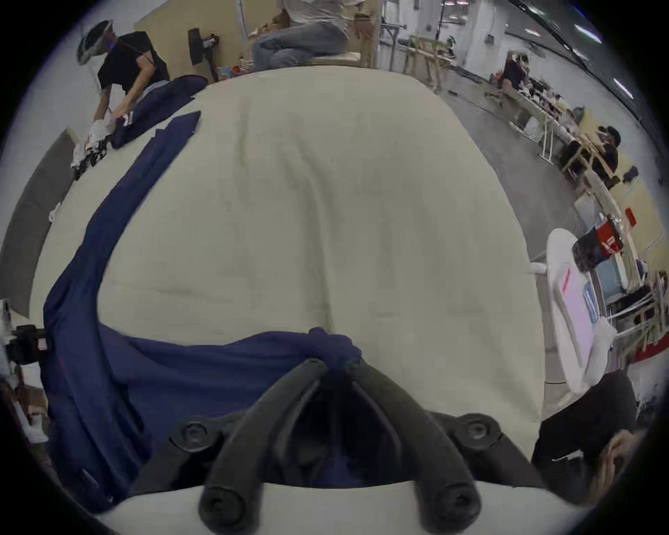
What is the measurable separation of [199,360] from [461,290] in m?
0.22

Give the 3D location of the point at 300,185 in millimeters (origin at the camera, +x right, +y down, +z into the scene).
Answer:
(-33, -80, 180)

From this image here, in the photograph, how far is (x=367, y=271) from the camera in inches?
5.77

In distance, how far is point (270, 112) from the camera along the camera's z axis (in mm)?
254

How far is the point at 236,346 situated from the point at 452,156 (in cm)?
32.5

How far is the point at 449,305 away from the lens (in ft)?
0.48

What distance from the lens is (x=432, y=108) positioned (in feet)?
0.94

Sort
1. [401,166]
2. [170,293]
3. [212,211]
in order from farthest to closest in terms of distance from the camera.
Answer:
[401,166] → [212,211] → [170,293]

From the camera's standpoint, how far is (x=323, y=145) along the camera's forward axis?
207 mm

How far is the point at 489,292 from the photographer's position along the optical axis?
0.15 metres

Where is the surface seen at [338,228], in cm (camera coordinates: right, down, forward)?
(0.3, -3.2, 16.0)

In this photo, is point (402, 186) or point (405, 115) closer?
point (402, 186)

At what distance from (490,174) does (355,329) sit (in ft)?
0.94

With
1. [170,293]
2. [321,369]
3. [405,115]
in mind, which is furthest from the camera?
[405,115]

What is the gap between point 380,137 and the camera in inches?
8.63

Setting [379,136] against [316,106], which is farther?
[316,106]

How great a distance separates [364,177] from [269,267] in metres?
0.13

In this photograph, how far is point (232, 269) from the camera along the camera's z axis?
0.15m

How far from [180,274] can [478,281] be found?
10.62 inches

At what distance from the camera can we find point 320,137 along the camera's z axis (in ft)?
0.70

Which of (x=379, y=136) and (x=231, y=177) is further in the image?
(x=379, y=136)

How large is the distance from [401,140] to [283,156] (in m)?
0.15

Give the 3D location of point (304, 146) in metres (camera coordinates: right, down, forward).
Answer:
(-0.036, -0.144, 0.206)
